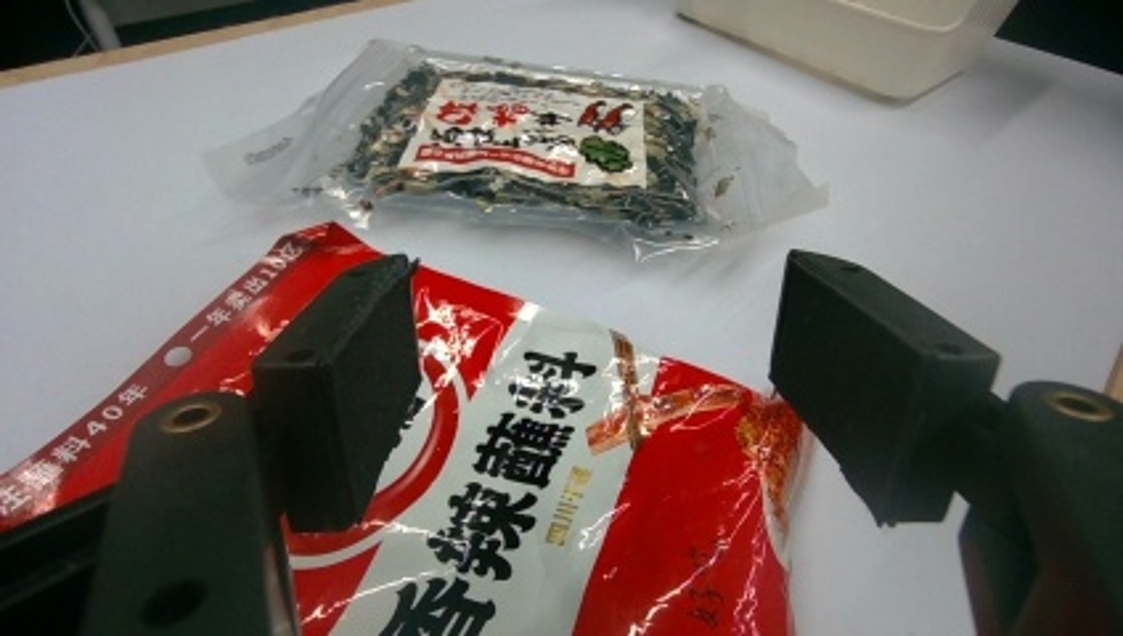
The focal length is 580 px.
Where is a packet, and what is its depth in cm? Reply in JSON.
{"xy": [636, 162], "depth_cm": 28.7}
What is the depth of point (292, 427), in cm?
7.5
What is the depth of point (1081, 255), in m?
0.292
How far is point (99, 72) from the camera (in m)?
0.343
